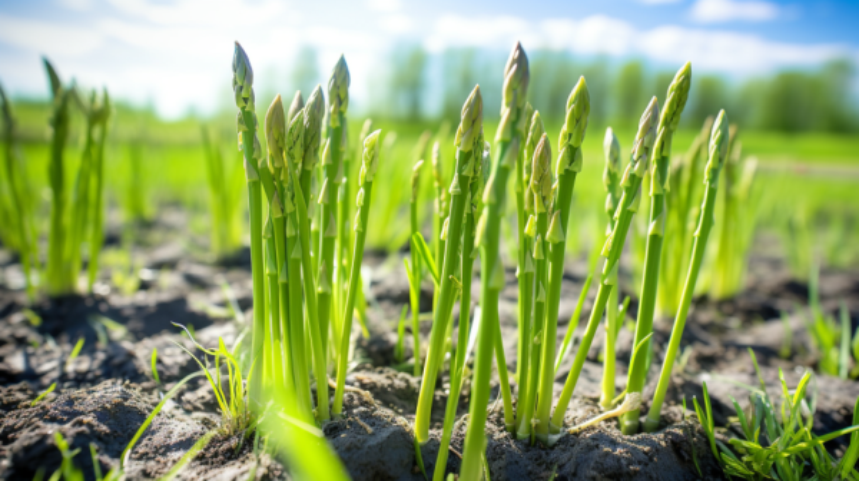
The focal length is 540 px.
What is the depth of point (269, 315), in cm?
30.9
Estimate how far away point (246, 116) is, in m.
0.291
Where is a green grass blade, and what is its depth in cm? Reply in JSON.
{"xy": [152, 417], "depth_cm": 28.0}
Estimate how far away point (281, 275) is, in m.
0.292
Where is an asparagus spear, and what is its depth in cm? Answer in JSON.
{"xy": [654, 235], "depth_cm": 30.6}
